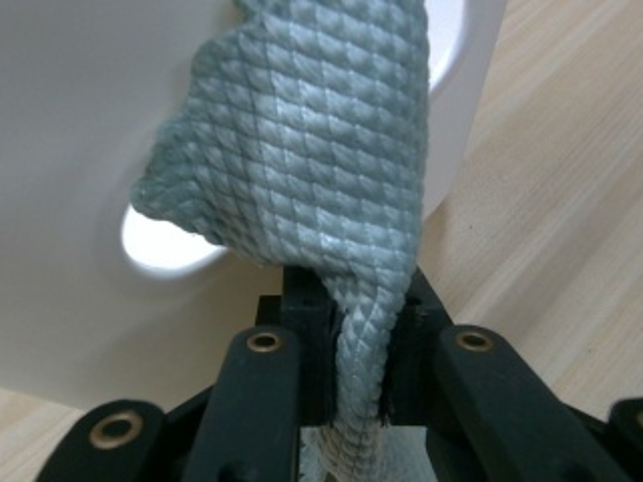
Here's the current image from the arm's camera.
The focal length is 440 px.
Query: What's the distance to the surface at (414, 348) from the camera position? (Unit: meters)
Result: 0.078
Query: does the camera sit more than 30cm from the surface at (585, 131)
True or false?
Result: False
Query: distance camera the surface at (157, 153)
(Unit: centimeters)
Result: 7.4
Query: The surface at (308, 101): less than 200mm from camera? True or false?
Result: True
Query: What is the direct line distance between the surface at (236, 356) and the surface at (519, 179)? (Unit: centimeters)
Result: 16.7
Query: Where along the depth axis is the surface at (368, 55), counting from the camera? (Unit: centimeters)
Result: 6.8
